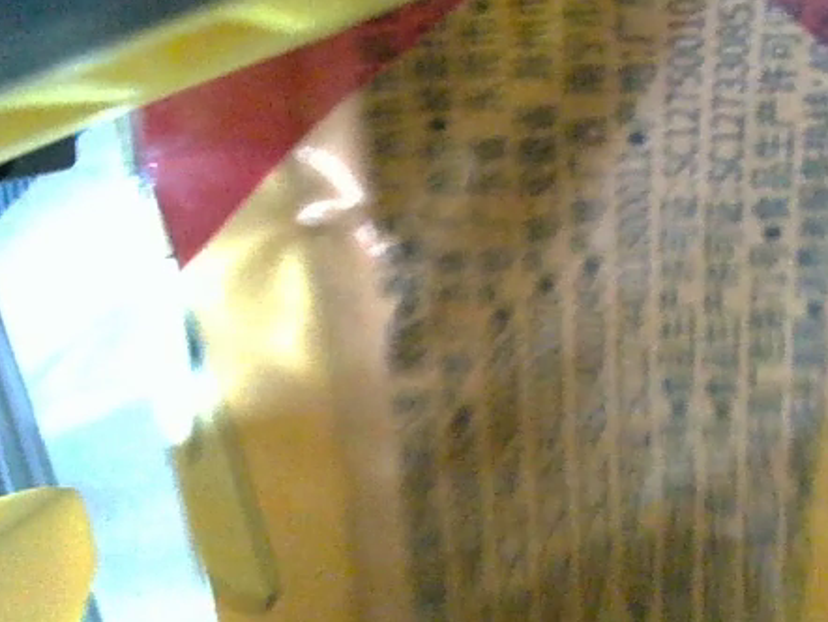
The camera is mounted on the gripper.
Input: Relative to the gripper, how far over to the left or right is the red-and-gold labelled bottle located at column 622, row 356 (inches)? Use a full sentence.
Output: The arm's lateral step to align the jaws with the red-and-gold labelled bottle located at column 622, row 356 is 0.6in to the right.
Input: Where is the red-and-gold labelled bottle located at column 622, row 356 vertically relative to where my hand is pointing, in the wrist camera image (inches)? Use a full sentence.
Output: In the end effector frame, the vertical misalignment between the approach axis and the red-and-gold labelled bottle located at column 622, row 356 is 1.4in up.
